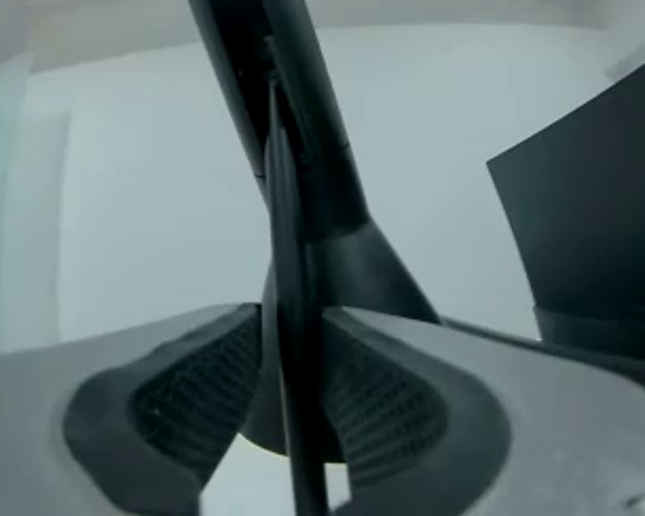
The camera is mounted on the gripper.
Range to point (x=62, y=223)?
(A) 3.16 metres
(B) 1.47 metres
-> (B) 1.47 metres
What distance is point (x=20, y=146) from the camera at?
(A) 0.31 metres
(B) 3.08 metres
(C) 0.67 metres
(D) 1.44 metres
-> (D) 1.44 metres
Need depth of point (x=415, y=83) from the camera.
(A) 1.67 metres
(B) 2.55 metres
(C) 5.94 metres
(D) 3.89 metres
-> (A) 1.67 metres
